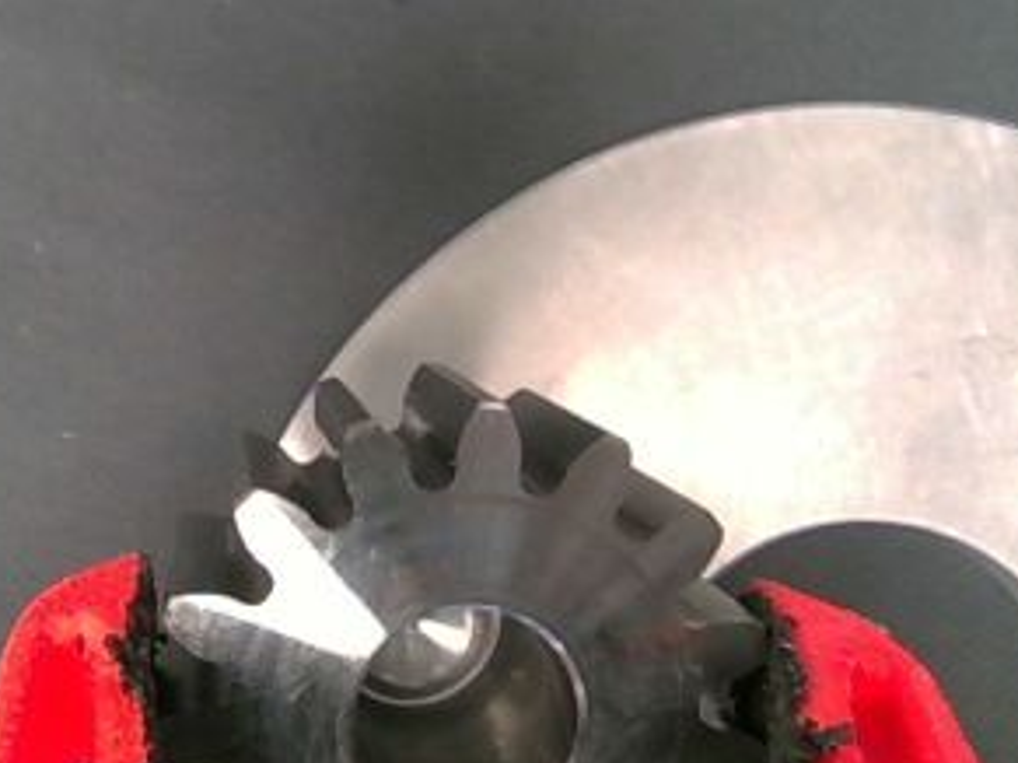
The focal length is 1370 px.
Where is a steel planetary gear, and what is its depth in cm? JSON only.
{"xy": [477, 673], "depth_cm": 9.4}
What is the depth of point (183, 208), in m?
0.14
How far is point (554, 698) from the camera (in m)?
0.09
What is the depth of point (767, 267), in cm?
14.0
